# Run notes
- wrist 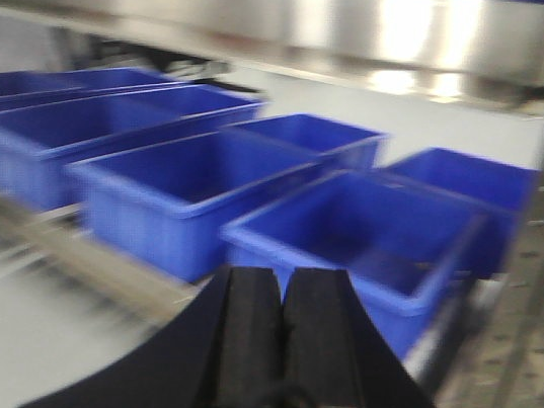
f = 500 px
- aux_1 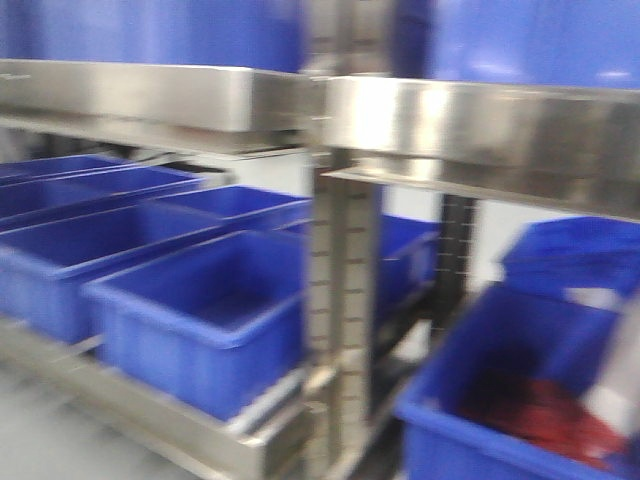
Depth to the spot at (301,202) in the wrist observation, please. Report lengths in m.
1.166 meters

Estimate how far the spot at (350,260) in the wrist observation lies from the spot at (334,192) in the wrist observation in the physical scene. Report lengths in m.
0.233 meters

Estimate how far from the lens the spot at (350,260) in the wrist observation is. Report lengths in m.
1.305 meters

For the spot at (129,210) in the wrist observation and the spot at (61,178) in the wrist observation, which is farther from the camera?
the spot at (61,178) in the wrist observation

